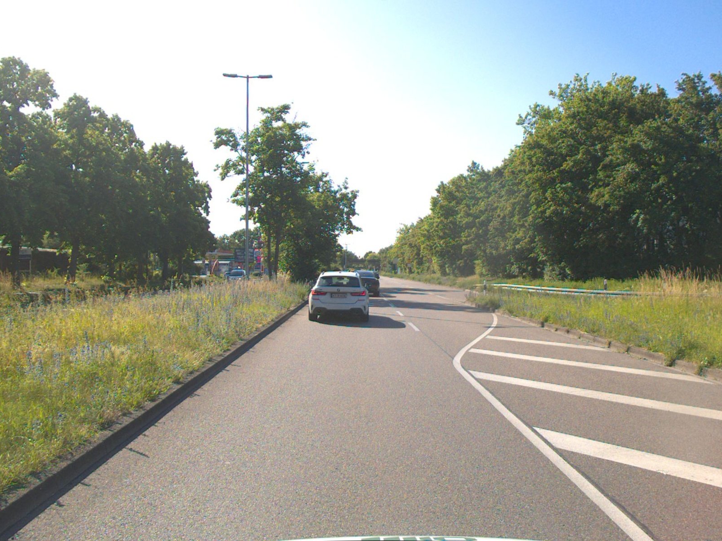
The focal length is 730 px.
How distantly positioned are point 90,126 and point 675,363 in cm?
5625

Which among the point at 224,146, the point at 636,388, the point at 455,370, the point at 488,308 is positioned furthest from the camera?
the point at 224,146

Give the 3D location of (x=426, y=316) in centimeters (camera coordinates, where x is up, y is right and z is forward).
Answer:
(-147, 218, 2437)

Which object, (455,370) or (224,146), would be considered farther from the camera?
(224,146)

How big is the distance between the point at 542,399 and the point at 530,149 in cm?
4778

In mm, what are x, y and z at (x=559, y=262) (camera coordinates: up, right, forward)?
(585, 14957, 54551)

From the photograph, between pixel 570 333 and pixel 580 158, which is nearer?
pixel 570 333

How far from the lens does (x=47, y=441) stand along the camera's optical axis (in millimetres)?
5551

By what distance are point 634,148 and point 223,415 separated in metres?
39.0

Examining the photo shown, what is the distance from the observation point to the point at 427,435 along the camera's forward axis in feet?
22.3

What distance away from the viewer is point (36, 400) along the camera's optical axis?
6976mm

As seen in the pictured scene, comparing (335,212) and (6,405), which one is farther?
(335,212)

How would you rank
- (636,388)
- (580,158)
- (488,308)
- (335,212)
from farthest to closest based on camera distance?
(335,212)
(580,158)
(488,308)
(636,388)

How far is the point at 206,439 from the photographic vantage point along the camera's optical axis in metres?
6.53

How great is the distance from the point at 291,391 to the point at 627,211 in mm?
41051

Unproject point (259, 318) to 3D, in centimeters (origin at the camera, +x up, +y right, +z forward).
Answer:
(-117, -257, 1859)

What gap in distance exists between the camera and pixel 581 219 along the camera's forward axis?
47.7 metres

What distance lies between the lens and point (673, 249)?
44338mm

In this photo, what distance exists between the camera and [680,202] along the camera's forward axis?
42.1m

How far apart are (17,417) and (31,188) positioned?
162 feet

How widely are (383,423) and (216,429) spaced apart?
1642mm

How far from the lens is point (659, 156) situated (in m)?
41.0

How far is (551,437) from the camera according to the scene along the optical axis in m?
6.66
